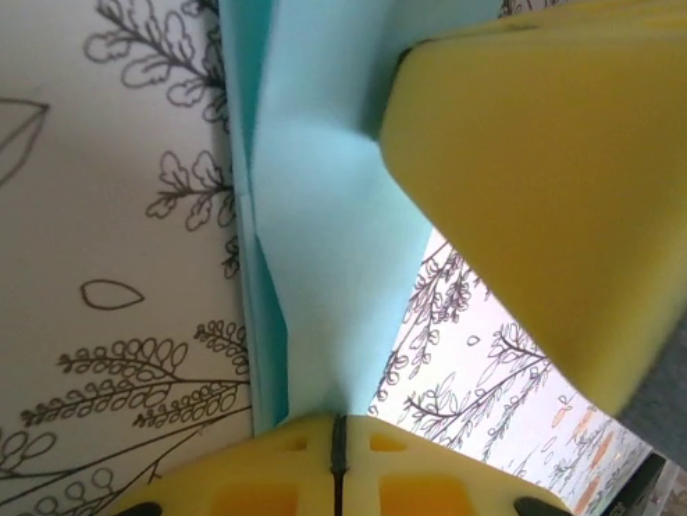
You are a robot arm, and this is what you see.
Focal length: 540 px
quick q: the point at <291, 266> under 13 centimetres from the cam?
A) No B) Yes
B

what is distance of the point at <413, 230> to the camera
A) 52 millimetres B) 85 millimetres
B

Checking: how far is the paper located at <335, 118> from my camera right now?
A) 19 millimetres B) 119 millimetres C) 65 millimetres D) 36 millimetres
C

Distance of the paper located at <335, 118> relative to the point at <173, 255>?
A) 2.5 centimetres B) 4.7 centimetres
A

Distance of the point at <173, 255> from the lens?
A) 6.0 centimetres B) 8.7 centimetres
A

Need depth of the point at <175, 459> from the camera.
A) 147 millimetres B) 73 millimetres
B

